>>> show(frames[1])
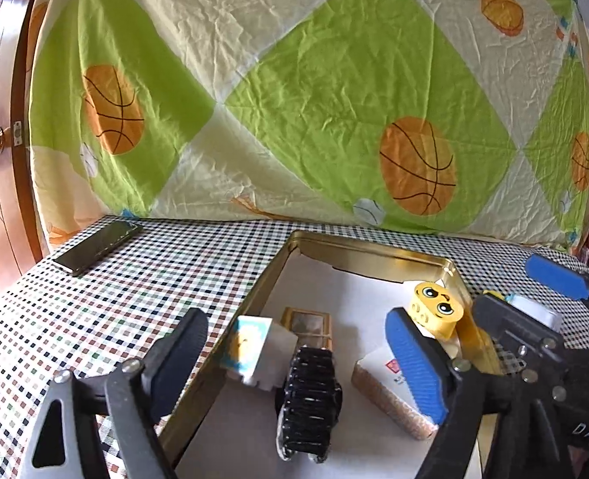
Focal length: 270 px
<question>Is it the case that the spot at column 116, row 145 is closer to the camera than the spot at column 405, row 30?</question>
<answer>No</answer>
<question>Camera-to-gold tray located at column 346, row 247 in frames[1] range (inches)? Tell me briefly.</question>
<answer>About 11.9 in from the camera.</answer>
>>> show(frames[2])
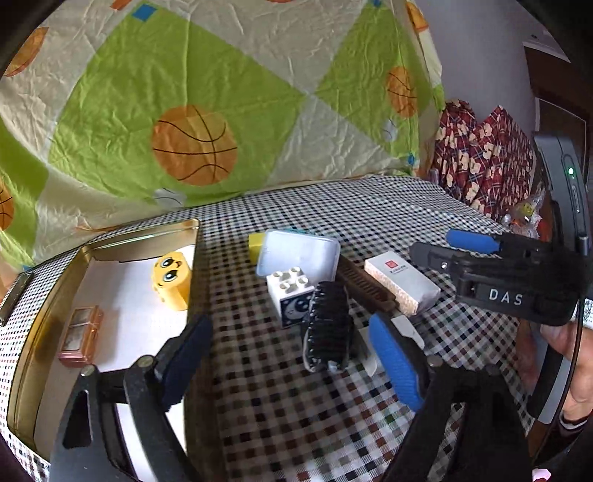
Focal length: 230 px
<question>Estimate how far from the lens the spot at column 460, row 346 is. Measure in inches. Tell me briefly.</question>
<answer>Maybe 5.9 in.</answer>
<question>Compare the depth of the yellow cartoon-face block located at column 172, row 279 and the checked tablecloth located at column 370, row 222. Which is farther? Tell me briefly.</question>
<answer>The checked tablecloth is deeper.</answer>
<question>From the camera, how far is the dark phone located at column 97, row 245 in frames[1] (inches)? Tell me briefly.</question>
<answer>It's about 12.5 in away.</answer>
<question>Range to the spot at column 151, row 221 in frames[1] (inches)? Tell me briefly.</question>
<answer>The depth is 16.7 in.</answer>
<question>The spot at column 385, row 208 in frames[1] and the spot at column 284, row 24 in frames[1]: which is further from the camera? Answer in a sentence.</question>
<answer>I'd go with the spot at column 385, row 208 in frames[1].</answer>
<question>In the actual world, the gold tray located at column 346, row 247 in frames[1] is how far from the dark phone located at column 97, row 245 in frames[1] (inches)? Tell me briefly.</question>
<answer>About 14.1 in.</answer>
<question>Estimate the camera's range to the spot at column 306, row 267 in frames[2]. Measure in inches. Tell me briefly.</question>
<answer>8.7 in from the camera.</answer>
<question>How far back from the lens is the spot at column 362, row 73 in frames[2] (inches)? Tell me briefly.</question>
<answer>Around 15.3 in.</answer>
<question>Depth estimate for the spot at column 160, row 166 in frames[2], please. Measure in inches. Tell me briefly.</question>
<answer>13.1 in.</answer>
